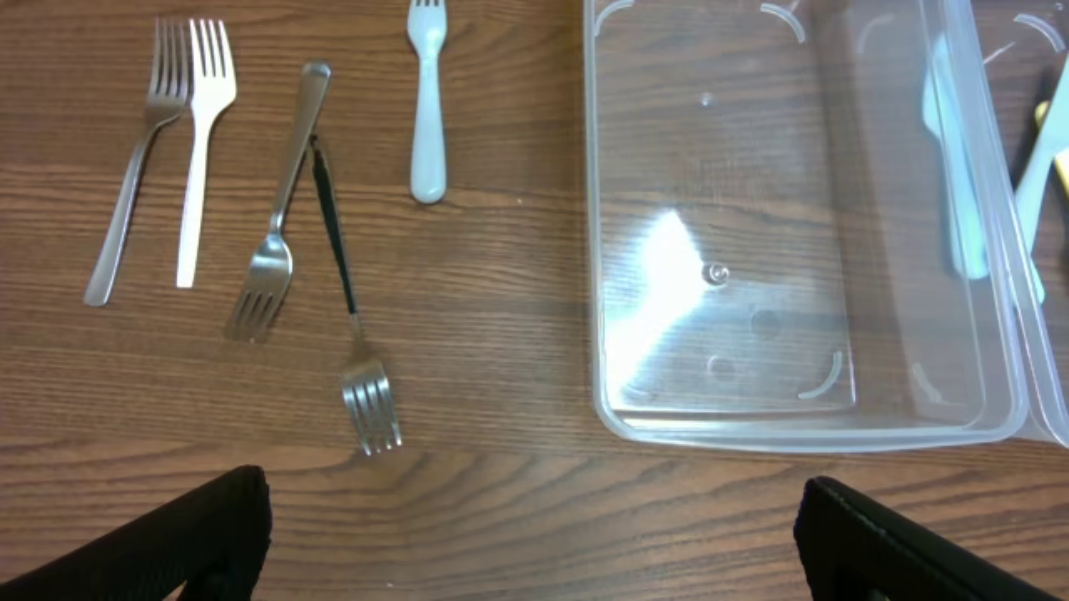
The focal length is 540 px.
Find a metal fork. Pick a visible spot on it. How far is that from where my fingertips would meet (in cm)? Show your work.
Where the fingertips would meet: pixel (530, 494), depth ≈ 9.5 cm
Metal fork: pixel (269, 276), depth ≈ 32.2 cm
Forward = object depth − fingertip depth = 32.2 − 9.5 = 22.7 cm
Right of the fingertips ≈ -15.8 cm
Down from the fingertips ≈ -4.9 cm
Total distance = √(forward² + right² + down²) = √(22.7² + (-15.8)² + (-4.9)²) = 28.1 cm
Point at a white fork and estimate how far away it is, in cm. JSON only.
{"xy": [212, 59], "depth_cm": 34.9}
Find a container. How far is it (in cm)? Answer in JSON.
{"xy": [819, 319], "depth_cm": 33.3}
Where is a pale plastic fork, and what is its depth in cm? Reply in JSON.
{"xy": [428, 107], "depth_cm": 34.8}
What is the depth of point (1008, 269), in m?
0.240
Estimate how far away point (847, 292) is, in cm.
33.7
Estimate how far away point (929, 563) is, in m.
0.065
